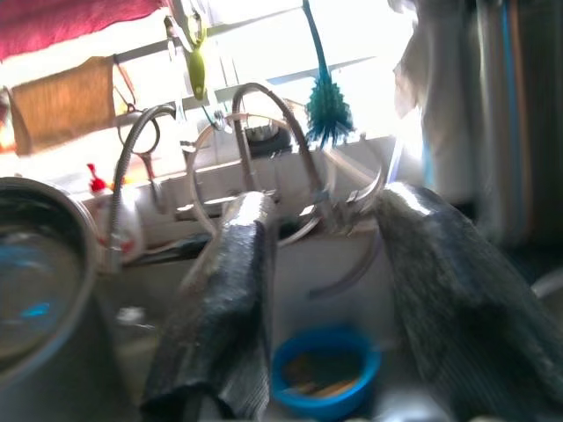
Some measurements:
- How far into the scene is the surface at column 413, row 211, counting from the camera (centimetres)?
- Approx. 7.5 cm
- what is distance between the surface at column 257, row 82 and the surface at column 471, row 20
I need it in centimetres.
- Approx. 25.8 cm
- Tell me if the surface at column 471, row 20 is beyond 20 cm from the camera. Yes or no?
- Yes
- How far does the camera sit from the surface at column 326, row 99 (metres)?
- Approx. 0.415 m
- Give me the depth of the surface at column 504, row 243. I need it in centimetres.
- Approx. 35.9 cm
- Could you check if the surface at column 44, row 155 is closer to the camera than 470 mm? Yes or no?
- No
